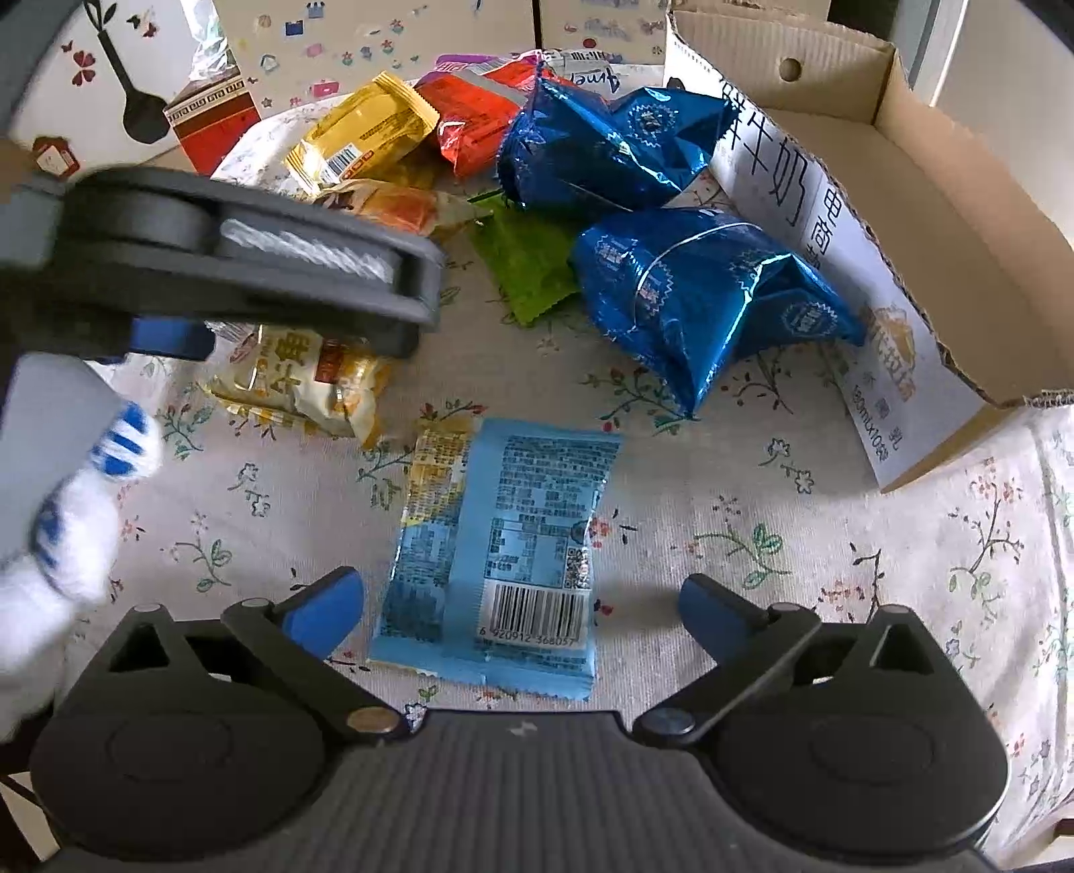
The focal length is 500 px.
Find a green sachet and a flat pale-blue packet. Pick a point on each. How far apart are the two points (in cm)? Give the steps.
Green sachet: at (524, 262), depth ≈ 19.4 cm
Flat pale-blue packet: at (504, 538), depth ≈ 15.3 cm
Offset in the image plane ≈ 10.5 cm
Depth offset = 19.4 - 15.3 = 4.1 cm
Total distance = √(offset in the image plane² + depth offset²) = √(10.5² + 4.1²) = 11.3 cm
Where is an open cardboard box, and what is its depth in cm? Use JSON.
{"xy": [893, 222], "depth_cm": 20.4}
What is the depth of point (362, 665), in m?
0.145
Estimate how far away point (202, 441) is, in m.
0.184
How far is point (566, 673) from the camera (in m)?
0.136
